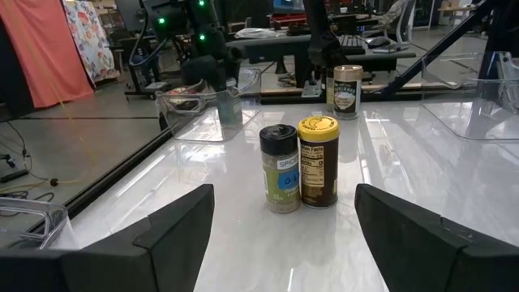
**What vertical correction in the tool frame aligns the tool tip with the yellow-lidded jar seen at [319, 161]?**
down 2.5 in

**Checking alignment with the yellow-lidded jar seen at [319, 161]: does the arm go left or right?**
right

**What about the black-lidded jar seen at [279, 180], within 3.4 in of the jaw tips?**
no

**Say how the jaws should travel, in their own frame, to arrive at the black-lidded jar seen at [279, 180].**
right 0.4 in, down 3.5 in and forward 7.3 in

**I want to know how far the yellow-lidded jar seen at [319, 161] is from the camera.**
12.1 in

